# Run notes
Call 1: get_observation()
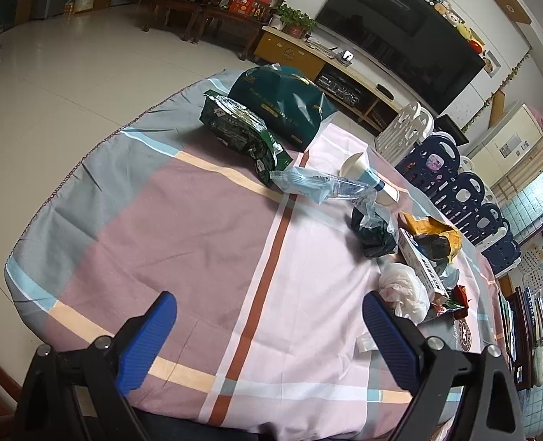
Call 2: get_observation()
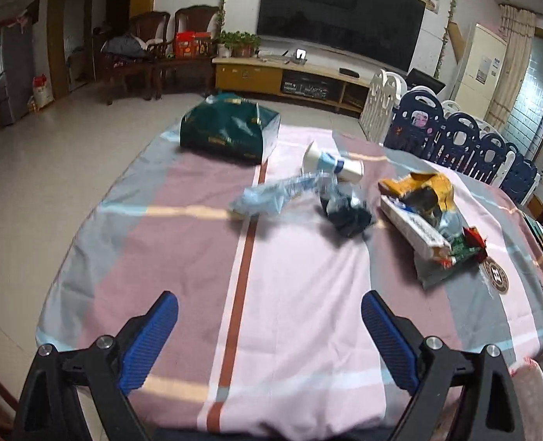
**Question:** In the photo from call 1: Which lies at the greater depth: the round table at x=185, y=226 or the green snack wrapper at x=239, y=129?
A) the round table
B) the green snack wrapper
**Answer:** B)

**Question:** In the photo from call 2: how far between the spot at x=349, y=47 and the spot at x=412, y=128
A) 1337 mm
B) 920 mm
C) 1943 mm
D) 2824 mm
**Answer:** A)

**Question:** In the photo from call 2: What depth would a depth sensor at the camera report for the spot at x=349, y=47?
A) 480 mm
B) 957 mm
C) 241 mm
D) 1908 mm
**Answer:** D)

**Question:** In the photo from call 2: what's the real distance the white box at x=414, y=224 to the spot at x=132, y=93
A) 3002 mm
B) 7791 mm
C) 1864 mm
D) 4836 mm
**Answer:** A)

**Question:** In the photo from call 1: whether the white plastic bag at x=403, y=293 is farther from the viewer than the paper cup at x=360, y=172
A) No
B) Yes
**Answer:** A)

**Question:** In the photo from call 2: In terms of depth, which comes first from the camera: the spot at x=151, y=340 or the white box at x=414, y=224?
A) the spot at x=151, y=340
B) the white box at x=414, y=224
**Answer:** A)

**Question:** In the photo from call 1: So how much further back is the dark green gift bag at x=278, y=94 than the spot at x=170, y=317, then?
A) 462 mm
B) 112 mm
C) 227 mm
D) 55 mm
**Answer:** C)

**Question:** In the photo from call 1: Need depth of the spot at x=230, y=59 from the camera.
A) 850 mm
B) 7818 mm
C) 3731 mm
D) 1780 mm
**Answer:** D)

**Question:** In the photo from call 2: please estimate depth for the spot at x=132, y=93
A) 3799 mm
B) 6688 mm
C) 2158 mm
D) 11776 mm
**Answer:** C)

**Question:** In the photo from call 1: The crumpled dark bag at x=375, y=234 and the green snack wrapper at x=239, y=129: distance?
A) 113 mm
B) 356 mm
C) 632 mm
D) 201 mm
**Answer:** D)

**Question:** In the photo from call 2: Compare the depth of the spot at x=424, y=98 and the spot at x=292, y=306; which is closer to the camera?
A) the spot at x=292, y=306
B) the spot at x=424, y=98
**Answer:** A)

